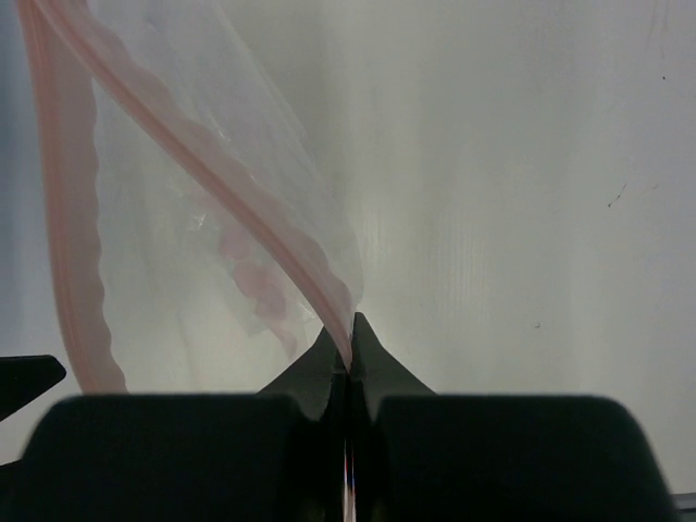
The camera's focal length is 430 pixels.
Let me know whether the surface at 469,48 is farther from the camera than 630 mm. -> No.
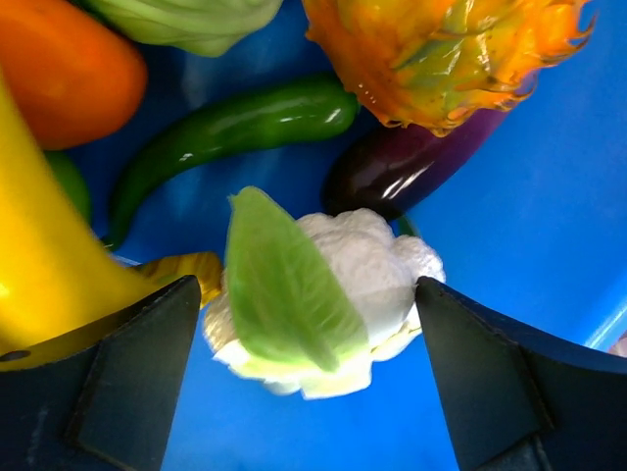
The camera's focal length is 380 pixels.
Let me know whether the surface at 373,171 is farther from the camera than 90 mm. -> Yes.
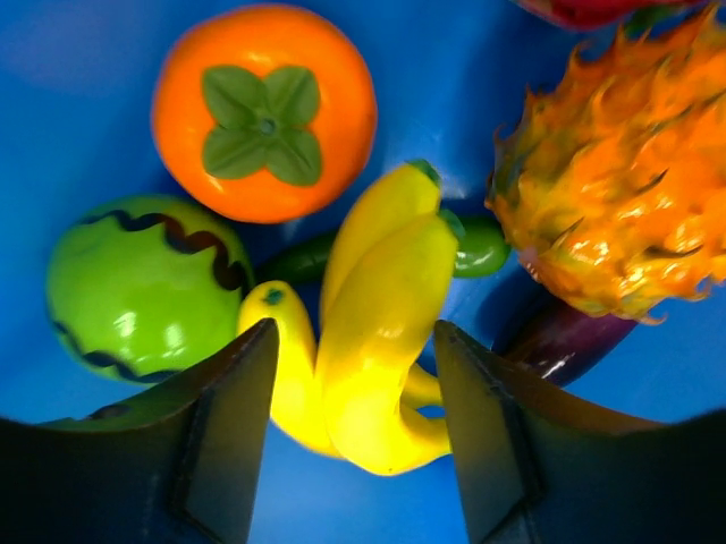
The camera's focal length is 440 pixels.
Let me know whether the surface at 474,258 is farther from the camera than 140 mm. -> Yes.
